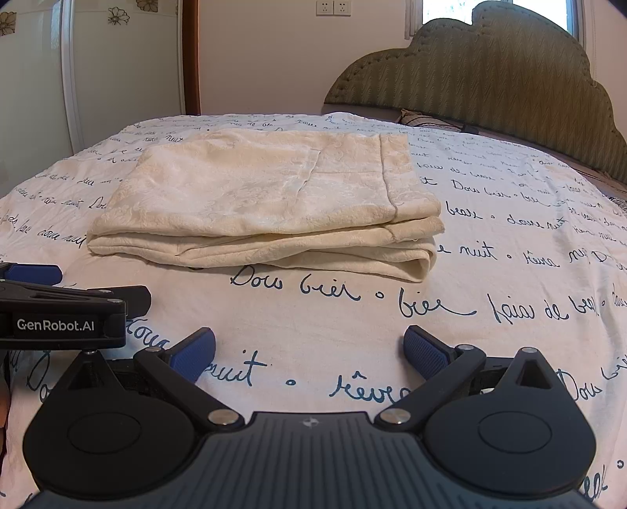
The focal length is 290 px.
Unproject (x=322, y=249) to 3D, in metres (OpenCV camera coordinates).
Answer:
(0.006, -0.008, 0.182)

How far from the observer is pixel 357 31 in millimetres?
1096

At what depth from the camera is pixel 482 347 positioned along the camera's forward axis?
0.421 ft

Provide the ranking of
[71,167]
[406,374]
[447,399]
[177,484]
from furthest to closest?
[71,167]
[406,374]
[447,399]
[177,484]

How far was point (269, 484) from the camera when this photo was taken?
38 mm

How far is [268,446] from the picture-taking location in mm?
48

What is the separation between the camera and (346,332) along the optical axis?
0.142m

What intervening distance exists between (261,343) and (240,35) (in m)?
1.670

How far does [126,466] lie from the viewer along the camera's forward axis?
0.116 ft

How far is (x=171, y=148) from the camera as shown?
258 millimetres

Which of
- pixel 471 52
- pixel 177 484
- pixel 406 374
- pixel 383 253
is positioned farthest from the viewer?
pixel 471 52

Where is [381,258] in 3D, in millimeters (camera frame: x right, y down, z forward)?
(43, -3, 180)

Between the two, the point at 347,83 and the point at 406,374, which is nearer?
the point at 406,374

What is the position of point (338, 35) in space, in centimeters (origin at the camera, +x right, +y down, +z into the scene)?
(12.9, -113.4, 112.2)

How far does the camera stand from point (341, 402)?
11.0cm

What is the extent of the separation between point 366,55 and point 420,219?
1.418 metres

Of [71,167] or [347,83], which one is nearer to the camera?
[71,167]

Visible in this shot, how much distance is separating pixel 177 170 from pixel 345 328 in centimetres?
20.3

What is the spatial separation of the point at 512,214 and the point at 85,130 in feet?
4.154

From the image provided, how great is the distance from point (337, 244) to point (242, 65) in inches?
62.31

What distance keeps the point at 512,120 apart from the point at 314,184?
1.546 m

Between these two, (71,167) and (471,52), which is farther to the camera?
(471,52)

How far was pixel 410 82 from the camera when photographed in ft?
3.817
